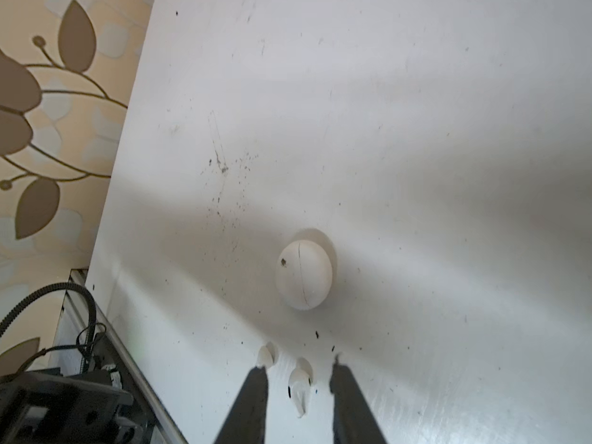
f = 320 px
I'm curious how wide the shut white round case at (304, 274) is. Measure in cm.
I'd estimate 4.6 cm.
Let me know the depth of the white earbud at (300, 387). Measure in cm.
About 24.0 cm.
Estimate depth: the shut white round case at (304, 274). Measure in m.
0.236 m, roughly.
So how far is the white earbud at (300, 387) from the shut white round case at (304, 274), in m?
I'd say 0.080 m.
